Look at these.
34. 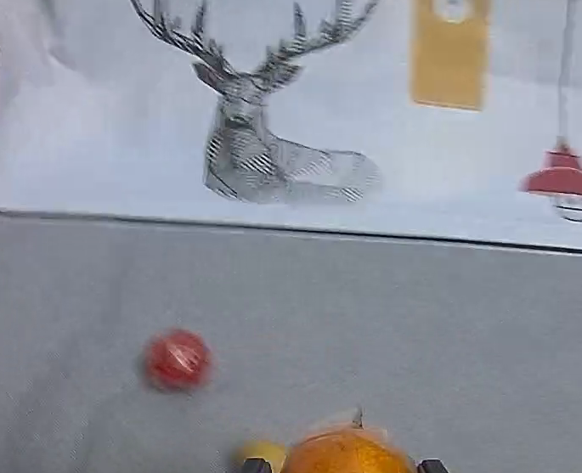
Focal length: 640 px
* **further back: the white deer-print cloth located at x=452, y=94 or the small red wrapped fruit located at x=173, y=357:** The white deer-print cloth.
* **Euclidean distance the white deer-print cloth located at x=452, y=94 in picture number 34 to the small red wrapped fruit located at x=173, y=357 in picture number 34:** 300 millimetres.
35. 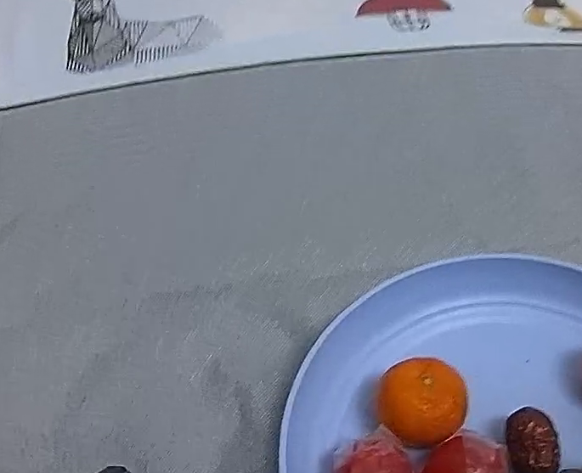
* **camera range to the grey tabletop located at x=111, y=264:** 328 millimetres.
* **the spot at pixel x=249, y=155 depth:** 383 millimetres.
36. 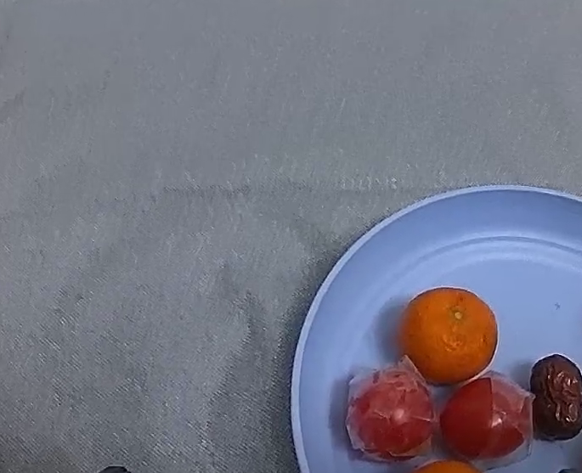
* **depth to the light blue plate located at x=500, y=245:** 263 millimetres.
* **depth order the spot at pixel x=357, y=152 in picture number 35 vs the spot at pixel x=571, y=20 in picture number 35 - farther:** The spot at pixel x=571, y=20 in picture number 35.
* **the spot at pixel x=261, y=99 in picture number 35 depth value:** 425 millimetres.
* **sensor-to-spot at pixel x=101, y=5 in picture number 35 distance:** 493 millimetres.
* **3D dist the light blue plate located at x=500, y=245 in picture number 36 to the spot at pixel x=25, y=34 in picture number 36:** 301 millimetres.
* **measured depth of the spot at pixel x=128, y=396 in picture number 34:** 309 millimetres.
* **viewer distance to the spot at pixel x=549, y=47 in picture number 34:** 467 millimetres.
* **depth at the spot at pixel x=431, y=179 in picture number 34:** 455 millimetres.
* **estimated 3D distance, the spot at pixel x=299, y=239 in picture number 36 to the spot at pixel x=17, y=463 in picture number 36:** 149 millimetres.
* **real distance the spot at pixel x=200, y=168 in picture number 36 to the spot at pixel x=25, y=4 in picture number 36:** 199 millimetres.
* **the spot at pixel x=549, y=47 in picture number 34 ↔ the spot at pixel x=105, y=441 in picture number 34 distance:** 429 millimetres.
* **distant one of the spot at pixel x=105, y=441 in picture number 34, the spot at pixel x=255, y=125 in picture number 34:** The spot at pixel x=255, y=125 in picture number 34.
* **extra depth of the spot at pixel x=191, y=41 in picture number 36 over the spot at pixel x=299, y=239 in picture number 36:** 80 millimetres.
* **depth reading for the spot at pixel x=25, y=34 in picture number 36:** 355 millimetres.
